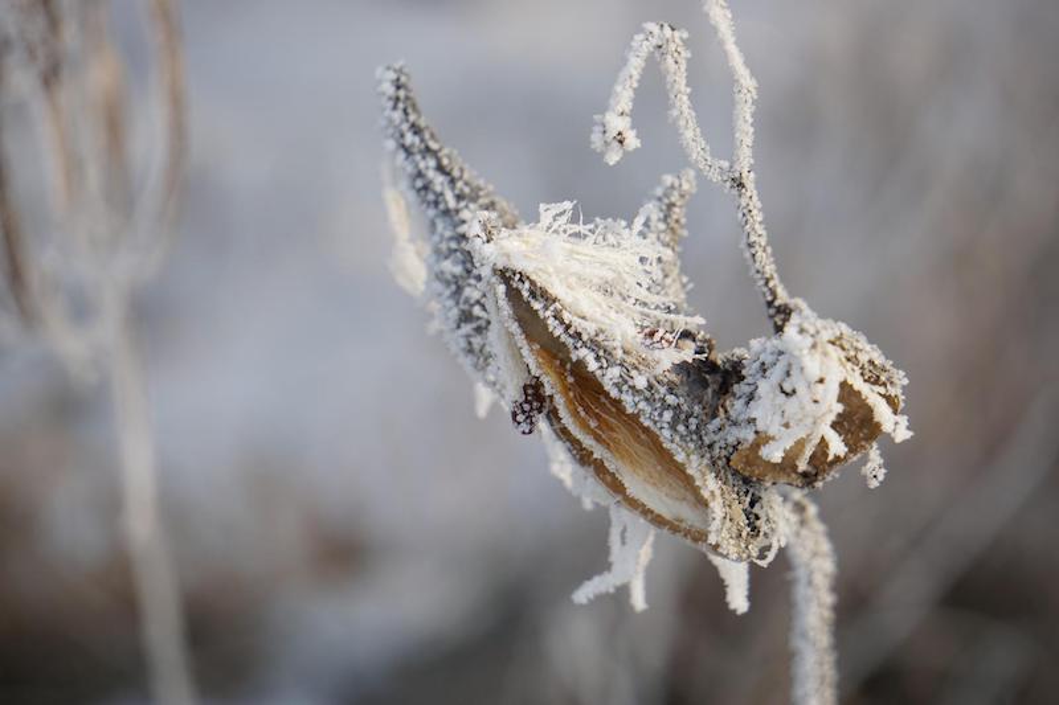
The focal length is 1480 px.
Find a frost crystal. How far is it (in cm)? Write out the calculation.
Position in the image: (622, 560)
Edge pixels: (612, 591), (637, 516)
Size in pixels = √((637 − 612)² + (591 − 516)²) = 79 px
Actual size ≈ 1.3 cm
Depth = focal length × actual size / size in pixels = 1480 × 1.3 / 79 = 24.4 cm
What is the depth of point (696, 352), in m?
0.237
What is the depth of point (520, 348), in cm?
22.9
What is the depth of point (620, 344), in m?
0.231
